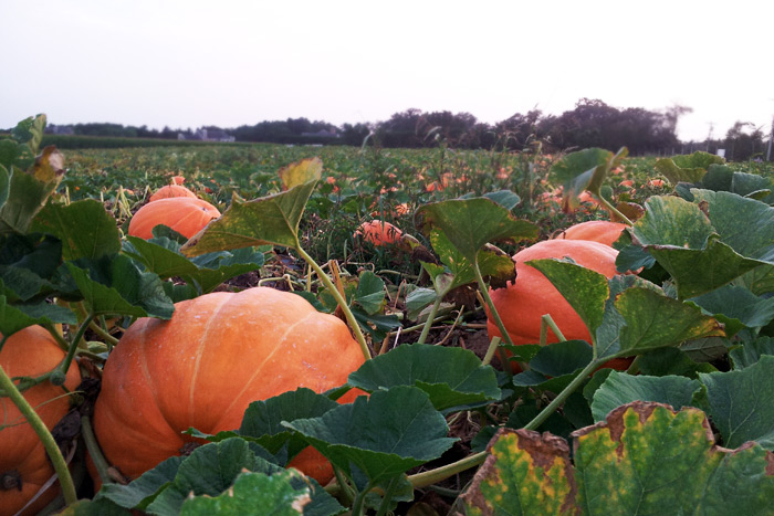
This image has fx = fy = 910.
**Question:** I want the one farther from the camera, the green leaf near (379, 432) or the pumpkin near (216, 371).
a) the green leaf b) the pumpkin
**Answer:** b) the pumpkin

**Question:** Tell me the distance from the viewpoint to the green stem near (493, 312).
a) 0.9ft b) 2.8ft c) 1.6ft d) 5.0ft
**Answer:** d) 5.0ft

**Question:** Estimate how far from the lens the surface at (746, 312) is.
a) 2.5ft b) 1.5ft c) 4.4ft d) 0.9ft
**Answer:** c) 4.4ft

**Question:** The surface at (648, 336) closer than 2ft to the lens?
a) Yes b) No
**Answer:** b) No

